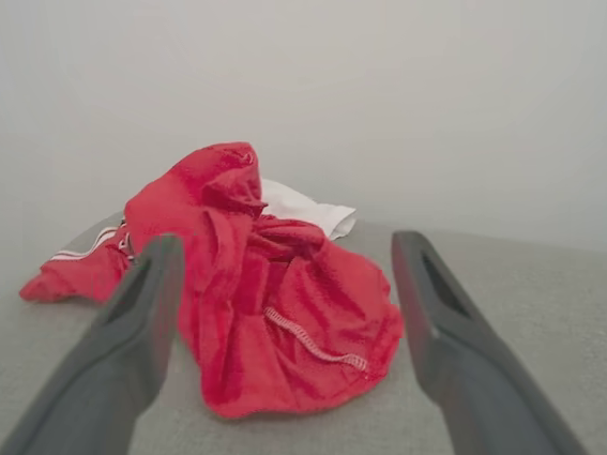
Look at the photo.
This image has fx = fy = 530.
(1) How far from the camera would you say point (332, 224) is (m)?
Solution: 0.480 m
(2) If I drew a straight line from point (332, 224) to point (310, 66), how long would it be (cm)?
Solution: 26.3 cm
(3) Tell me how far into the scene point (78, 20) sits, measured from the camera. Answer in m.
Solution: 0.662 m
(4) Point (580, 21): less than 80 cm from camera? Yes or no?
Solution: Yes
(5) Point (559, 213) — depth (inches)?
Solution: 27.7 in
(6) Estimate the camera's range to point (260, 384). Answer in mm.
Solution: 308 mm
